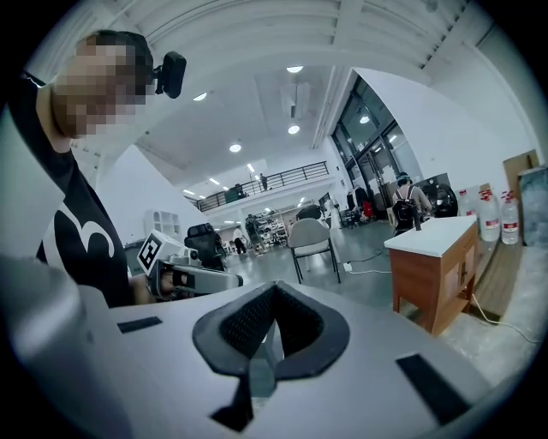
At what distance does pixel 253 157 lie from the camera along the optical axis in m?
6.843

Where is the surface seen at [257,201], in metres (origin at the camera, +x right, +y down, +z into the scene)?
(-0.978, -0.886, 6.821)

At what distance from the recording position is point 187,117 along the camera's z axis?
12.584ft

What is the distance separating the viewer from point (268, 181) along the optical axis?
7042 mm

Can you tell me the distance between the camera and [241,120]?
5.012 metres

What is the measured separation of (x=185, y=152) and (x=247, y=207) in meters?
4.534

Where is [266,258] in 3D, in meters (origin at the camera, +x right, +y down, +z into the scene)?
(-0.271, 1.224, 3.838)

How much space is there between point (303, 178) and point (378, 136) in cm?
426.6

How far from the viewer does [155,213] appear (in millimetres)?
2366

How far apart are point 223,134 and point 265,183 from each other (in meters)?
3.302

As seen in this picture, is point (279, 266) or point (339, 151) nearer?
point (279, 266)

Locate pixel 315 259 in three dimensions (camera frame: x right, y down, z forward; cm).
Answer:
(78.9, 80.8, 242.7)

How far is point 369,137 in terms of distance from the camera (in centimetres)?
335.8

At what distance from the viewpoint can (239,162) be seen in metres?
6.855

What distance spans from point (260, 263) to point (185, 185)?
23.278 feet

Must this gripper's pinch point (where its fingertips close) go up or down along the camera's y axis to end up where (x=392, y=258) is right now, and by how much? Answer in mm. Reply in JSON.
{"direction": "down", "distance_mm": 212}

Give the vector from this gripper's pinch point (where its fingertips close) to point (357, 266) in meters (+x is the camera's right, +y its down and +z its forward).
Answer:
(1.110, 0.591, 1.406)

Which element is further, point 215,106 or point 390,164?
point 215,106

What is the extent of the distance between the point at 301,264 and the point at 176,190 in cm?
435.6

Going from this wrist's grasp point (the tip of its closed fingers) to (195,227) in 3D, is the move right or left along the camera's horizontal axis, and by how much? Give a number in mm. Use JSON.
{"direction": "left", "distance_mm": 1298}

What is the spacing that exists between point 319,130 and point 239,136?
4073 millimetres

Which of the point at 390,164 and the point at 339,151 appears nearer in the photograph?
the point at 390,164

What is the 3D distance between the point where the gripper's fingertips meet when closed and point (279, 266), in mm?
2723

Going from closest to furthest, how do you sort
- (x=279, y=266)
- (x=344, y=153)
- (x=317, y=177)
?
1. (x=279, y=266)
2. (x=344, y=153)
3. (x=317, y=177)

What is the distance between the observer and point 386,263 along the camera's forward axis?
4.053 ft

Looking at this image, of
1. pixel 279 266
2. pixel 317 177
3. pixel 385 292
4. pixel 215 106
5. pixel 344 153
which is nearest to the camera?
pixel 385 292

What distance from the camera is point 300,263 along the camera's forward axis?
8.068ft
